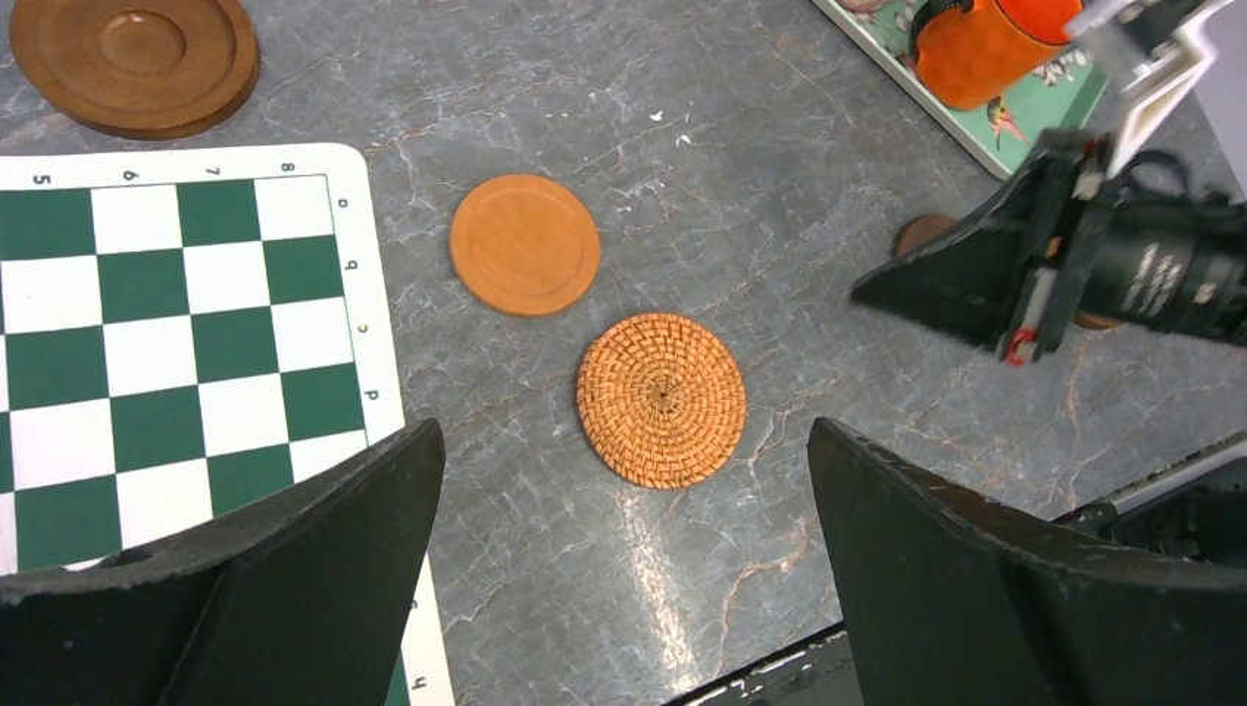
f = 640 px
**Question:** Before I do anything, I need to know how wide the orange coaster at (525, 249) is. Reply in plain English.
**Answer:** Somewhere near 3.5in.

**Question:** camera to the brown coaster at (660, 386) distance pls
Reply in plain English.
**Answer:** Depth: 15.2in.

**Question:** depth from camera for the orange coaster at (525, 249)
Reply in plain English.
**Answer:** That's 15.0in.

